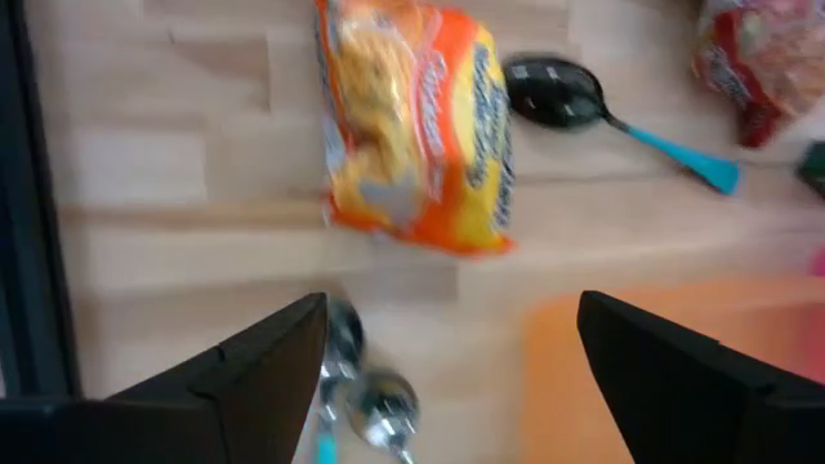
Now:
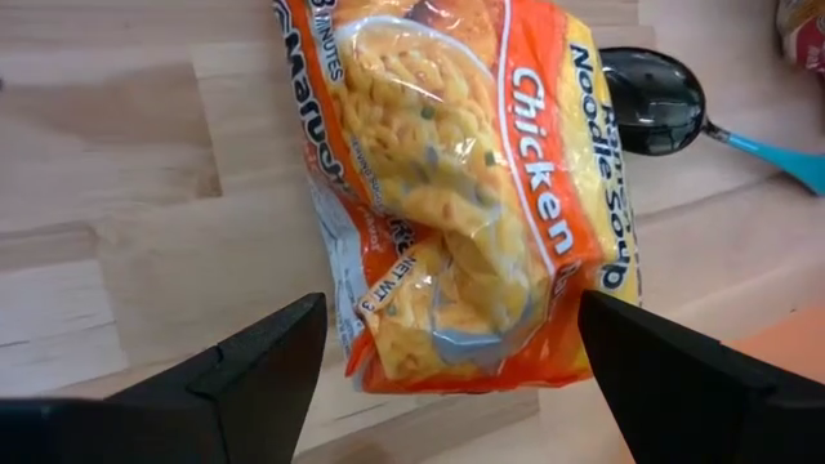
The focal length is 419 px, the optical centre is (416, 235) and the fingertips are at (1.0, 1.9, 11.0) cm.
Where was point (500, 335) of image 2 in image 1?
[394, 191]
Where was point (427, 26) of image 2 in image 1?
[381, 28]
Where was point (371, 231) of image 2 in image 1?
[350, 141]
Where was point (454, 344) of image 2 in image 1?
[370, 191]
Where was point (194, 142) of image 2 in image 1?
[260, 79]
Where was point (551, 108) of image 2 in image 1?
[448, 78]
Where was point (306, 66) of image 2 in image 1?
[319, 43]
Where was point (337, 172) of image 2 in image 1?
[333, 104]
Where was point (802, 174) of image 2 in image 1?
[702, 171]
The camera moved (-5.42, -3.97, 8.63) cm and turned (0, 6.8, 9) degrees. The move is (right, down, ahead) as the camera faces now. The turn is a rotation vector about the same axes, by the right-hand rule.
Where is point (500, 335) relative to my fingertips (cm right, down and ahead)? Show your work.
In image 1: (394, 191)
Lens distortion: small
Corrected for the turn = (394, 191) rotated by (0, -6.8, -9) degrees = (337, 198)
Shift in x = 337 - 500 = -163 px
Pixels from centre = 337 - 416 = -79 px
Depth = (focal length * move right - pixels from centre * move ahead) / shift = (419 * (-5.42) - (-79) * 8.63) / (-163) = (-2270.98 - (-681.77)) / (-163) = -1589.21 / (-163) = 9.7 cm
Right of the camera = (x - centre x) * depth / focal length = (500 - 416) * 9.7 / 419 = 1.9 cm
Down from the camera = (y - centre y) * depth / focal length = (335 - 235) * 9.7 / 419 = 2.3 cm
From the fingertips = (right, down, depth) - fingertips = (1.9, 2.3, 9.7) - (1.0, 1.9, 11.0) = (0.9, 0.4, -1.3) cm
Would closing now pinch that exact spot? yes
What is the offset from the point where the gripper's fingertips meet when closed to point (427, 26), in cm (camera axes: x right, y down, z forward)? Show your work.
In image 1: (381, 28)
Lens distortion: small
Corrected for the turn = (381, 28) rotated by (0, -6.8, -9) degrees = (297, 36)
Shift in x = 297 - 427 = -130 px
Pixels from centre = 297 - 416 = -119 px
Depth = (focal length * move right - pixels from centre * move ahead) / shift = (419 * (-5.42) - (-119) * 8.63) / (-130) = (-2270.98 - (-1026.97)) / (-130) = -1244.01 / (-130) = 9.6 cm
Right of the camera = (x - centre x) * depth / focal length = (427 - 416) * 9.6 / 419 = 0.3 cm
Down from the camera = (y - centre y) * depth / focal length = (26 - 235) * 9.6 / 419 = -4.8 cm
From the fingertips = (right, down, depth) - fingertips = (0.3, -4.8, 9.6) - (1.0, 1.9, 11.0) = (-0.7, -6.7, -1.4) cm
Would closing now pinch that exact spot? no
